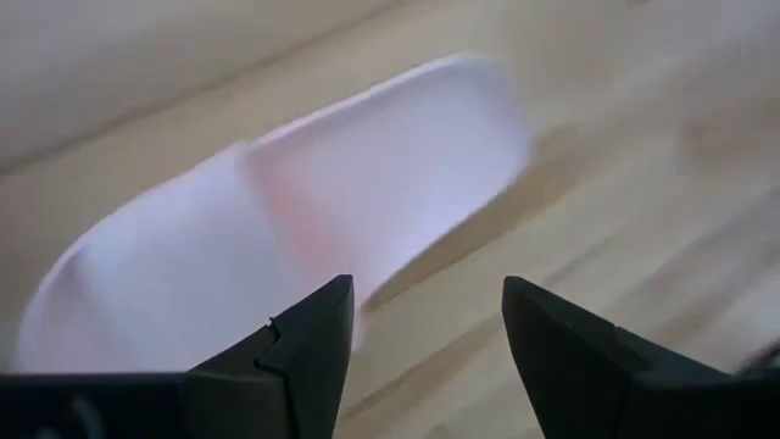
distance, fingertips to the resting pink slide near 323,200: 8.9 cm.
